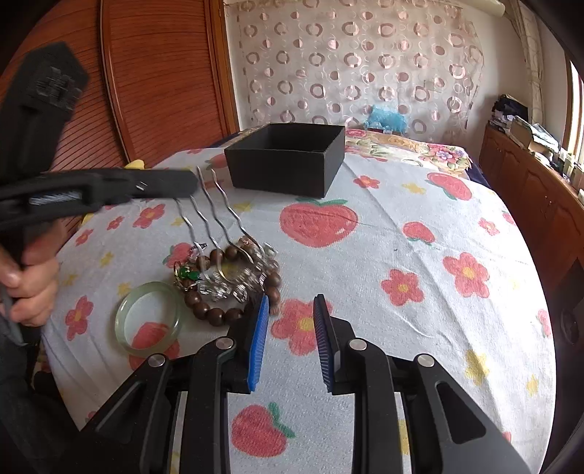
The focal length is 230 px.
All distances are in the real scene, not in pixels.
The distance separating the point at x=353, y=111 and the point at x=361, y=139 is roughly 33.8 in.
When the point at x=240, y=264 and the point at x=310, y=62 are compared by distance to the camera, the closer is the point at x=240, y=264.
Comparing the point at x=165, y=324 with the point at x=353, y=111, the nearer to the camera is the point at x=165, y=324.
